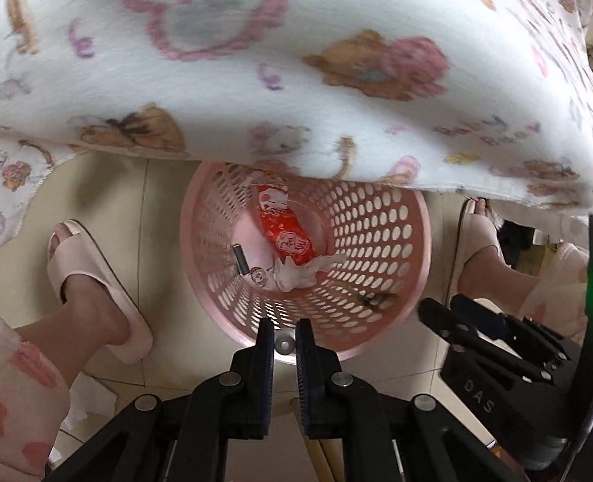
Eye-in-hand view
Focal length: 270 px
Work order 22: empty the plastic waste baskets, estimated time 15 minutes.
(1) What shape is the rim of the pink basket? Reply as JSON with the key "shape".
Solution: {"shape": "round"}
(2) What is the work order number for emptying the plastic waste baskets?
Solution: Work order 22
(3) what depth is the printed cloth at (282, 71) at
Report lengths in mm. Just the number.
Solution: 55
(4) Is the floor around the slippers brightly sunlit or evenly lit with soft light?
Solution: Evenly lit, soft light
(5) I want to know how far the red wrapper at (286, 230) is from the camera. Report lengths in mm. Just the number.
Solution: 408
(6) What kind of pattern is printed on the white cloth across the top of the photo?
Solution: The white cloth is printed with brown teddy bears and pink and purple designs.
